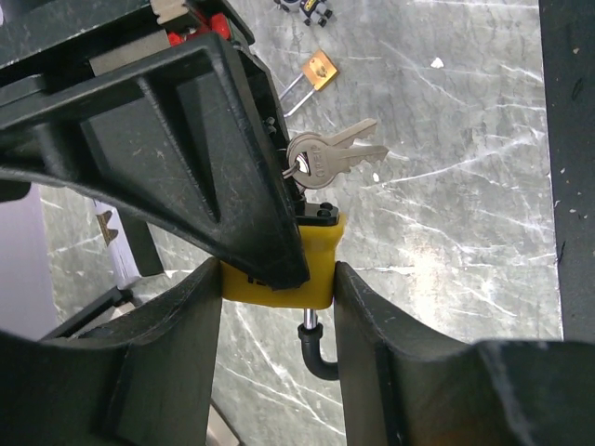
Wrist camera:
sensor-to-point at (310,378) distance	38.4 cm
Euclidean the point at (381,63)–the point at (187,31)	25.7 cm
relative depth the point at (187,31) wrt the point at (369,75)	-22.2 cm
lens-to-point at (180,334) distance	8.5 cm
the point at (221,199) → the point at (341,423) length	33.9 cm
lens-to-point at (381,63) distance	32.1 cm
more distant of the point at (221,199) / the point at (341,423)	the point at (341,423)
